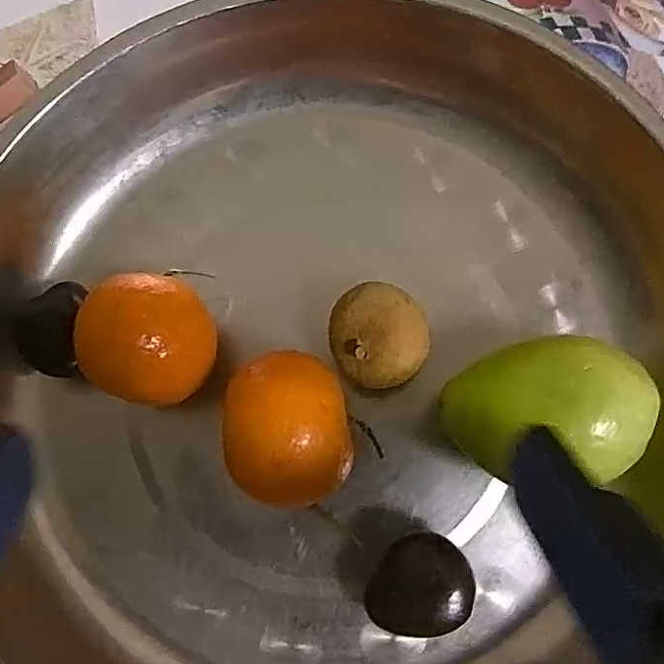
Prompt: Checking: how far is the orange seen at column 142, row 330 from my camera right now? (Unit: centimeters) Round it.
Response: 14cm

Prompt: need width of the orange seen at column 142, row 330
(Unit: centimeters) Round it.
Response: 4cm

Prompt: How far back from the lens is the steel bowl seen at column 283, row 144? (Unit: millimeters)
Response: 182mm

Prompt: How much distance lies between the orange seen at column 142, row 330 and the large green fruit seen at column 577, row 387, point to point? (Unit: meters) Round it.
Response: 0.10m

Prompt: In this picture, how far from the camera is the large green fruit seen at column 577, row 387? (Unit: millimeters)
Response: 116mm

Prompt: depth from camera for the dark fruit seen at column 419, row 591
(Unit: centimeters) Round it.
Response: 12cm

